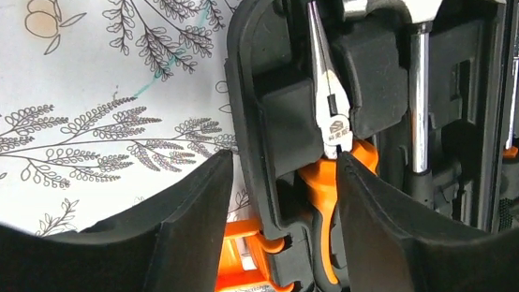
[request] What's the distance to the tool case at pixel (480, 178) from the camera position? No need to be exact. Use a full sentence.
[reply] Seen from the camera, the tool case at pixel (480, 178) lies at a depth of 23 cm.
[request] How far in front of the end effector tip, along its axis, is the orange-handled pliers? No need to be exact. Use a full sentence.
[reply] Looking down the gripper's axis, the fingertips are behind the orange-handled pliers by 3 cm.
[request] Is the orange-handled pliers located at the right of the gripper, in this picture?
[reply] yes
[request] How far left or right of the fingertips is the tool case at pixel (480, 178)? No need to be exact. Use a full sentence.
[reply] With respect to the gripper tips, the lateral displacement of the tool case at pixel (480, 178) is 12 cm to the right.
